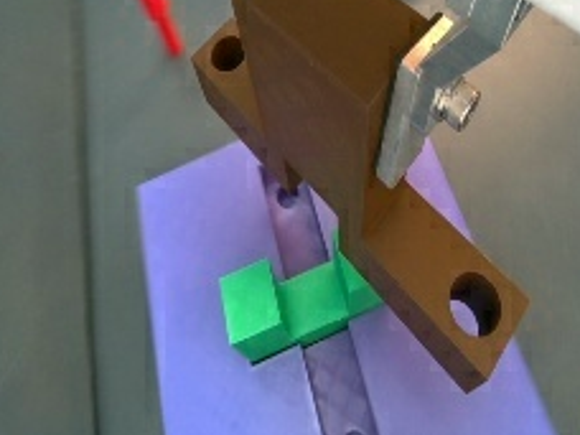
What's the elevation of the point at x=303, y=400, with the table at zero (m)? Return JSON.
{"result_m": 0.053}

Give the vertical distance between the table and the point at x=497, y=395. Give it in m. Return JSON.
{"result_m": 0.053}

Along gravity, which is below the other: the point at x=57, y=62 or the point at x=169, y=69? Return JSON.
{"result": "point at x=169, y=69"}

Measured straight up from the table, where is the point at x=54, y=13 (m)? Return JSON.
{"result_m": 0.024}

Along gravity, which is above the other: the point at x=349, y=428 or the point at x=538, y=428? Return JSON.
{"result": "point at x=538, y=428"}

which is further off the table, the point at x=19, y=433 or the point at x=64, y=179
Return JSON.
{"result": "point at x=19, y=433"}

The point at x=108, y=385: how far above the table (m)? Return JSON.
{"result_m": 0.000}

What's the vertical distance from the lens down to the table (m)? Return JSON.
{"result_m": 0.332}

